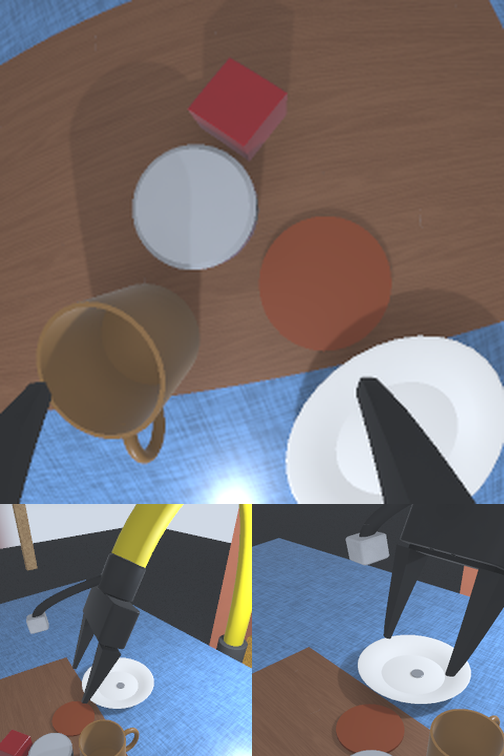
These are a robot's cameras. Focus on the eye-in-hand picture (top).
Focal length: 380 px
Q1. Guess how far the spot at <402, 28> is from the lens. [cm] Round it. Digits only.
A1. 26

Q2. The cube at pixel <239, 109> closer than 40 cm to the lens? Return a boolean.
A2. True

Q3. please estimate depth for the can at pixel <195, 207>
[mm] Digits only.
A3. 244

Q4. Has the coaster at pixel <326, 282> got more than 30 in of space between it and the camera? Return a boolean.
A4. False

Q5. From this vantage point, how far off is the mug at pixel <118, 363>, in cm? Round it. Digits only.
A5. 28

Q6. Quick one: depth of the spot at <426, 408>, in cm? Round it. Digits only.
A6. 27

